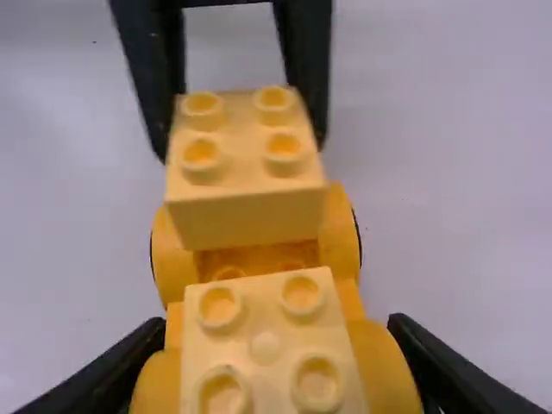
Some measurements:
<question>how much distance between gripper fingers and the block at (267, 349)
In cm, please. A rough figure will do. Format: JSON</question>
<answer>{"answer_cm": 3}</answer>
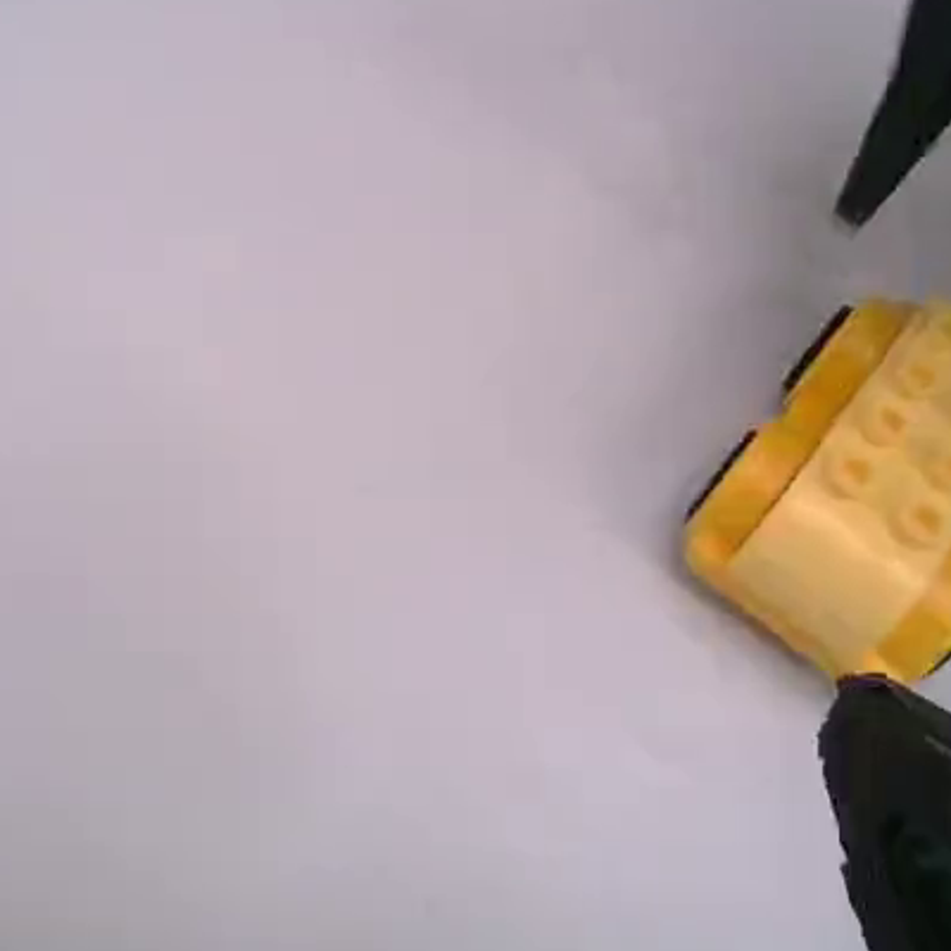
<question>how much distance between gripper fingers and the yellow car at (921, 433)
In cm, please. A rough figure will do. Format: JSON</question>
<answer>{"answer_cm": 16}</answer>
